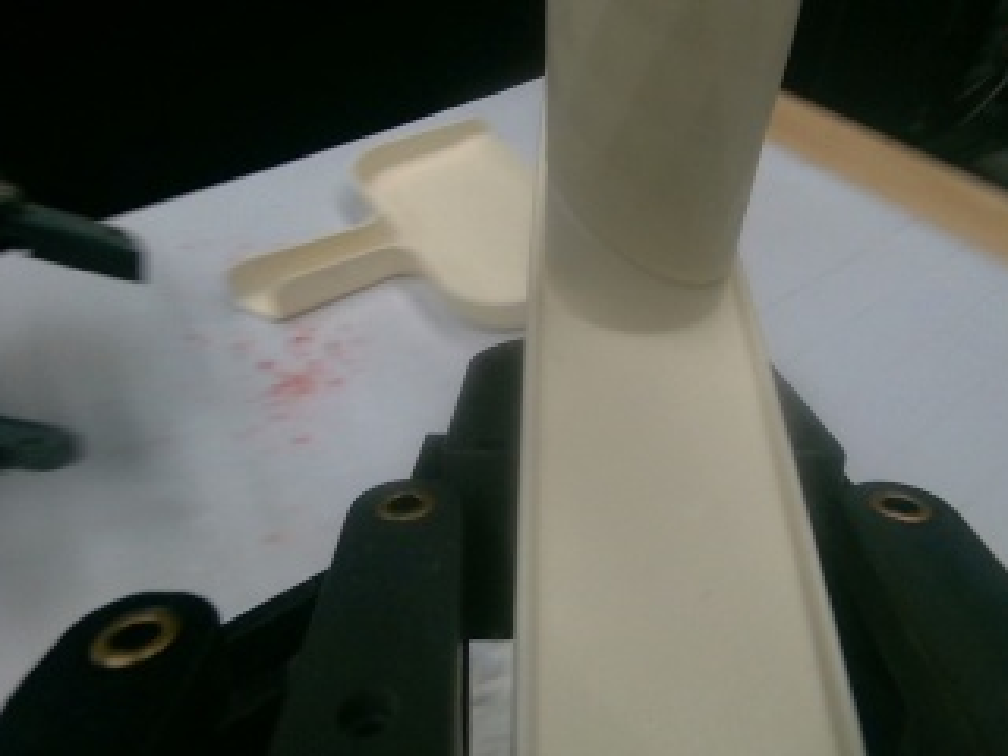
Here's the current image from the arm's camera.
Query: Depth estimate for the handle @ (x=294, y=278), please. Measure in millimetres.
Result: 316
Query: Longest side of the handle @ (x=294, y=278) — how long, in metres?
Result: 0.082
